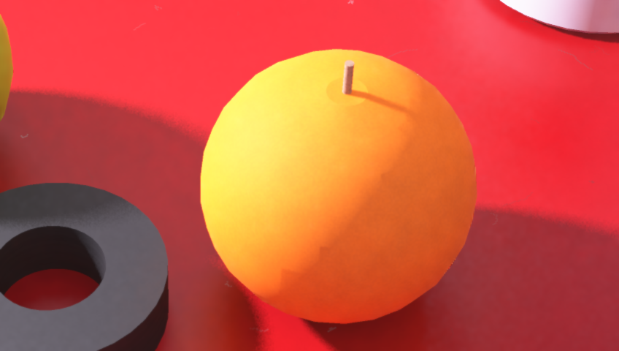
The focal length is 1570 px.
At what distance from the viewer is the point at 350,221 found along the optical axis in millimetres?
414

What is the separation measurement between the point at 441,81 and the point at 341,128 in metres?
0.130

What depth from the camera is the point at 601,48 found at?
0.558m

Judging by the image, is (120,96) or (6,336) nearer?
(6,336)

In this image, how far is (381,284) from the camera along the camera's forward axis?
425 mm

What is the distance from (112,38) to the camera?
54.8 cm

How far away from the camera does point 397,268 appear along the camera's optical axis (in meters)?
0.423

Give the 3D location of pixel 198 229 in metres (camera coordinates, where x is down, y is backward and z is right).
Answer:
(0.017, -0.487, -0.034)

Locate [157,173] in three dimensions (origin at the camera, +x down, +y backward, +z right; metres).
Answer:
(-0.001, -0.503, -0.049)

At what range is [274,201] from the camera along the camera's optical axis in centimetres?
41.8

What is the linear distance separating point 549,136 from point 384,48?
68 millimetres

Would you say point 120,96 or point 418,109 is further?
point 120,96

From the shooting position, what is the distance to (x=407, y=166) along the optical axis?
0.418m

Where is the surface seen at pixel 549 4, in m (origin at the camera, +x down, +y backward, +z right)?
(-0.060, -0.554, 0.084)

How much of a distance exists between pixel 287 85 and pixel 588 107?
0.478 ft

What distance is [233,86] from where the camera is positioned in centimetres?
53.4

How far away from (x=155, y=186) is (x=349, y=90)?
0.099 metres

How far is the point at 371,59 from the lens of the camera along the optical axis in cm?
44.2

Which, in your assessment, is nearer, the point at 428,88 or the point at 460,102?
the point at 428,88

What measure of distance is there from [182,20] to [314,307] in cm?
16.1

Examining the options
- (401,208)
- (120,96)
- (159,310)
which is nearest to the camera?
(401,208)

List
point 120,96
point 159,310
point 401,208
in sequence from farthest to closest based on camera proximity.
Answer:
point 120,96
point 159,310
point 401,208

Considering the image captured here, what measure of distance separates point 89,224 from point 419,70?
14.2 centimetres
